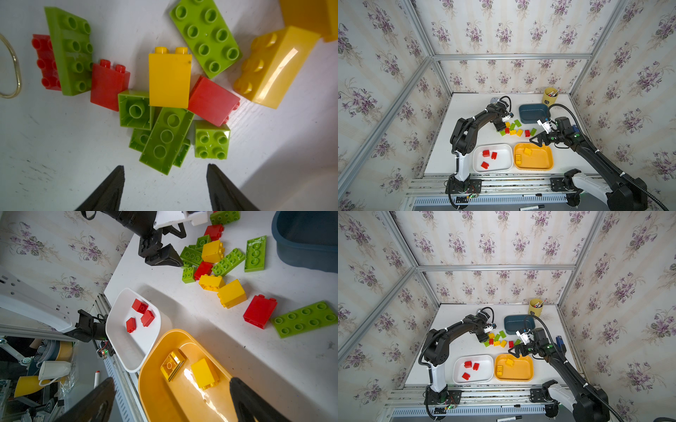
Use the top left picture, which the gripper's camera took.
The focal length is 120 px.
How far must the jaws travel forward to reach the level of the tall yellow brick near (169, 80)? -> about 1.1 inches
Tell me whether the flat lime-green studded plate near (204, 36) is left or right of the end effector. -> right
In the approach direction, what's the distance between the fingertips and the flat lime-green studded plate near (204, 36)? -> about 1.9 inches
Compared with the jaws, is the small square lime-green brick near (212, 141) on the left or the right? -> right
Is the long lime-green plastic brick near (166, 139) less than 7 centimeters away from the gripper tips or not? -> yes
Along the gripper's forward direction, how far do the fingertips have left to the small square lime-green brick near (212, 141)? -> about 1.0 inches
